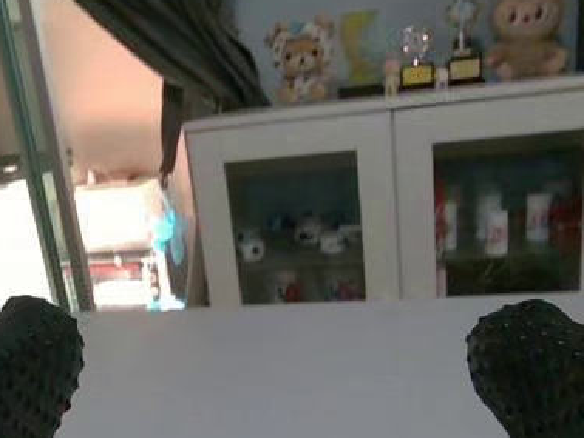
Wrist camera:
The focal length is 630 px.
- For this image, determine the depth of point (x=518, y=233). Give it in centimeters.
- About 104cm
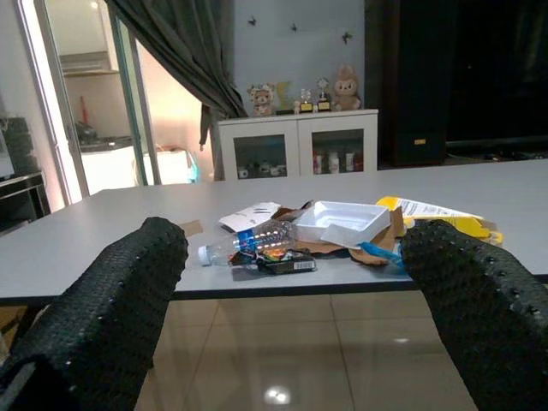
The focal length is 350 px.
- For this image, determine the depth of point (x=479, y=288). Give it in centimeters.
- About 7cm
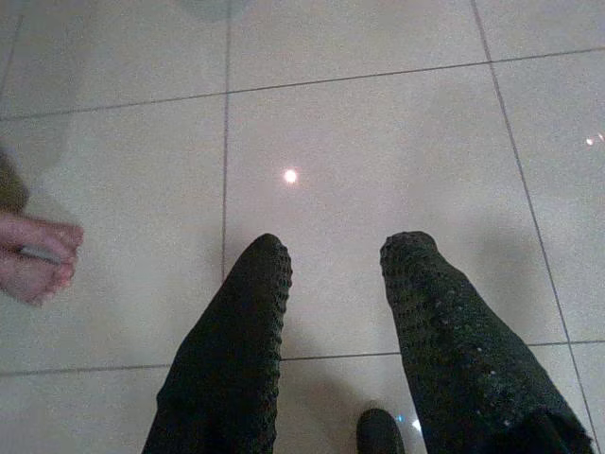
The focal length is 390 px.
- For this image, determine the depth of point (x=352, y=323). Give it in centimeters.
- About 66cm
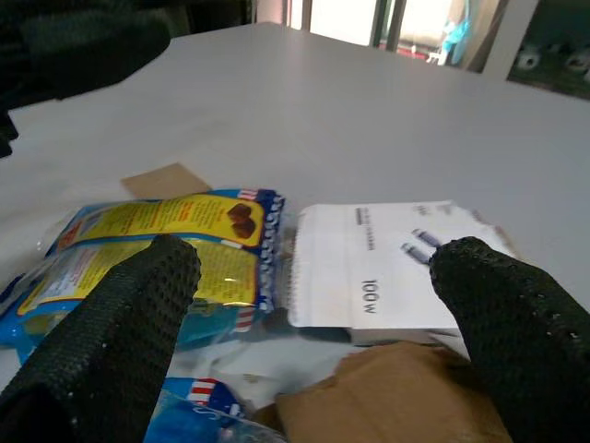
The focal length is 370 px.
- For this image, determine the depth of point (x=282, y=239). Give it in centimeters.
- About 23cm
